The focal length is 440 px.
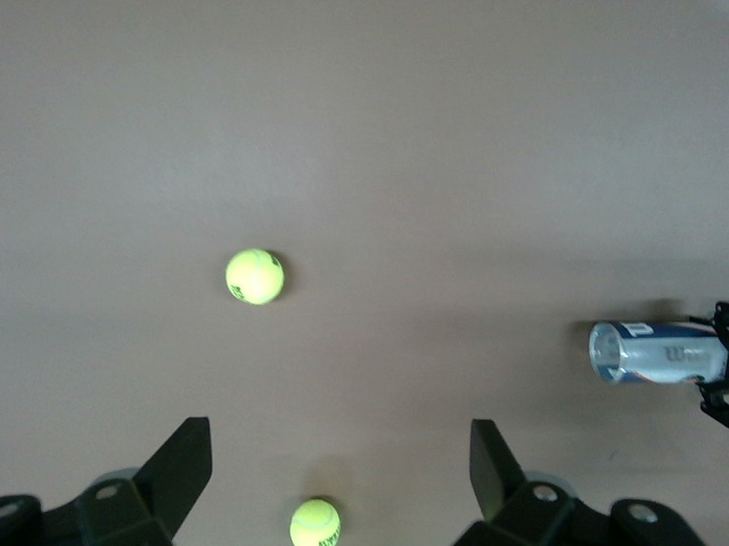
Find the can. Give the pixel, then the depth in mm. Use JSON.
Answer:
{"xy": [655, 353], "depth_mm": 493}

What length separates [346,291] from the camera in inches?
22.99

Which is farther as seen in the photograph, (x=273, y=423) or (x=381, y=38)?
(x=273, y=423)

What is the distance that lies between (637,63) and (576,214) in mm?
192

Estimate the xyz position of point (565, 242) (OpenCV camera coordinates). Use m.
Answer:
(0.255, -0.045, 0.567)

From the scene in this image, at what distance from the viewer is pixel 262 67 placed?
54.3 centimetres

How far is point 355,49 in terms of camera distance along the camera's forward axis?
0.537 meters

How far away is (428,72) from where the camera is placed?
53.9cm

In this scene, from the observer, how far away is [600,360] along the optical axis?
0.537 meters

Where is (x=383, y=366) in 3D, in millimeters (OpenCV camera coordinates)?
(21, 121, 599)

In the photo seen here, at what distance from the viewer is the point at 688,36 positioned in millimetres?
526

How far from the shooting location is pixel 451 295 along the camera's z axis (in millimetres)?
581

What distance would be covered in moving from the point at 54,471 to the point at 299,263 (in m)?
0.476

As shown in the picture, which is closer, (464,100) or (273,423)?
(464,100)

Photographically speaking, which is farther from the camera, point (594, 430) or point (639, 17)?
point (594, 430)

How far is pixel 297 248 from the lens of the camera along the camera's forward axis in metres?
0.577

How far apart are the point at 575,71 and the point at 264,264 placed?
44.6 cm

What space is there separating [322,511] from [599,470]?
39.0 centimetres
